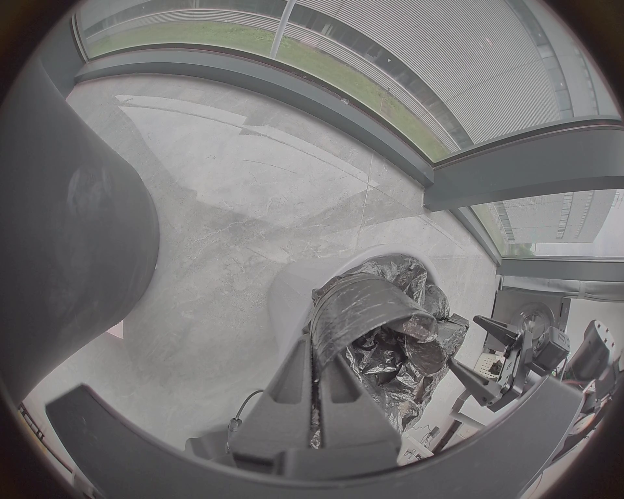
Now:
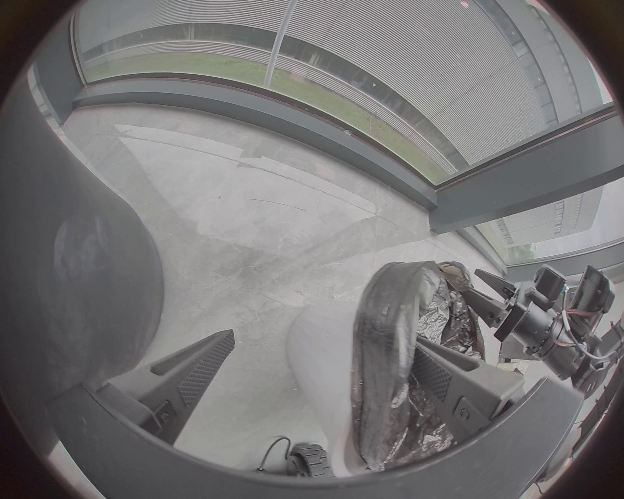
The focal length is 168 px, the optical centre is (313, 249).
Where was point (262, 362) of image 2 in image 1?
[245, 313]
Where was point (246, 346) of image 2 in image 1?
[231, 297]
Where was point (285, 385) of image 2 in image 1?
[265, 338]
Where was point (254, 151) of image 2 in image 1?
[250, 116]
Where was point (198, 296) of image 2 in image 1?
[190, 248]
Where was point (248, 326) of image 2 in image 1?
[234, 277]
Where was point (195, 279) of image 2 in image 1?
[188, 232]
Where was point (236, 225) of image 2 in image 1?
[228, 184]
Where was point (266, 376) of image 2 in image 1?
[248, 327]
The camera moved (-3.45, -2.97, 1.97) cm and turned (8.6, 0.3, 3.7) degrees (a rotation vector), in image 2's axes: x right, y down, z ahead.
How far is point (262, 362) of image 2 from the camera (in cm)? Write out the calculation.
In image 1: (245, 313)
Lens distortion: too large to triangulate
Depth by eye ≈ 28.3 cm
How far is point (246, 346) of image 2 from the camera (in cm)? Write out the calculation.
In image 1: (231, 297)
Lens distortion: too large to triangulate
Depth by eye ≈ 27.9 cm
